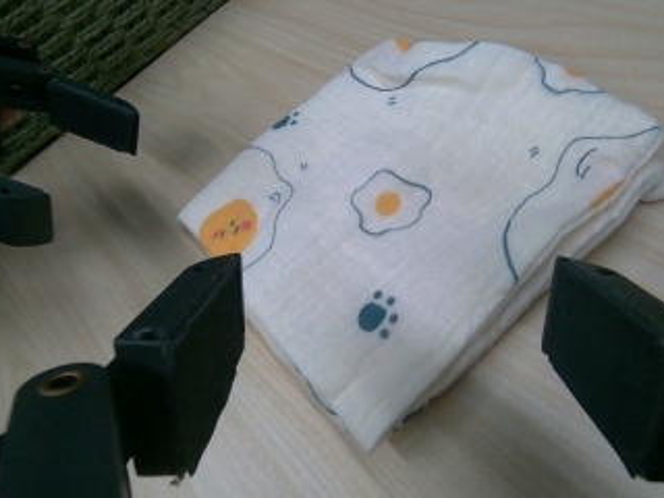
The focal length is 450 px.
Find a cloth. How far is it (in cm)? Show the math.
Pixel: (459, 167)
Opposite edges: (267, 341), (564, 69)
Size in the image = sqrt((564 - 267)**2 + (341 - 69)**2) = 403 px
Physical size ~ 15.4 cm
Depth = focal length * physical size / size in the image = 450 * 15.4 / 403 = 17.2 cm
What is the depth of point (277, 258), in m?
0.179
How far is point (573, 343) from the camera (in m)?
0.087
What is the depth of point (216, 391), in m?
0.080
